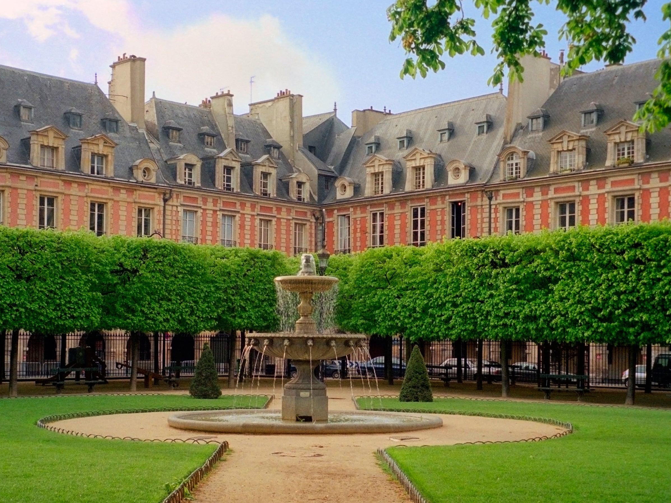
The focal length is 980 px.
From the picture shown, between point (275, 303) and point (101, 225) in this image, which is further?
point (101, 225)

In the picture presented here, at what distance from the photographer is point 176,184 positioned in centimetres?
4635

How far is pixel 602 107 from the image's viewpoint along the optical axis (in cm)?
4292

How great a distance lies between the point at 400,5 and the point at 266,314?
84.1ft

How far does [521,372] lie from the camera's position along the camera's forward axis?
39.5 metres

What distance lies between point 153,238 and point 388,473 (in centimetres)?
2222

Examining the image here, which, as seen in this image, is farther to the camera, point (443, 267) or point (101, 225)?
point (101, 225)

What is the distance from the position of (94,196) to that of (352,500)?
34555mm

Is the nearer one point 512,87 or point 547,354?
point 547,354

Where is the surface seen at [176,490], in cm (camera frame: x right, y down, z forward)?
(-171, 257, 1054)

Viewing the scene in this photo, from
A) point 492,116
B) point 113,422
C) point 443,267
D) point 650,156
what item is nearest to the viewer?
point 113,422

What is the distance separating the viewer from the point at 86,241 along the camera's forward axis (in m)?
31.0

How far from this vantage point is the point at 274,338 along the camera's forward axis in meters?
18.5

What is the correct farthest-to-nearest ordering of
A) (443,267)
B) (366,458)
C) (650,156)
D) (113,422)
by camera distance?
(650,156) > (443,267) > (113,422) > (366,458)

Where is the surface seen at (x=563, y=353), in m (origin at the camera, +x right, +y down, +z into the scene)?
(10.58, 4.73, 46.05)

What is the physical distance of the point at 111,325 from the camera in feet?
105

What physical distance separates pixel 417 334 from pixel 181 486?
23.3 meters

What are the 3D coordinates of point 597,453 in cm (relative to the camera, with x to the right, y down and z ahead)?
(385, 297, 1457)

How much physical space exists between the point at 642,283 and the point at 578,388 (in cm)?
381

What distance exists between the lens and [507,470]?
1252 cm

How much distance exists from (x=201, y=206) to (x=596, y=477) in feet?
121

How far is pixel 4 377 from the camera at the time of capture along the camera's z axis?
34853 mm

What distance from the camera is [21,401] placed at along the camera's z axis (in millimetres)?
25059
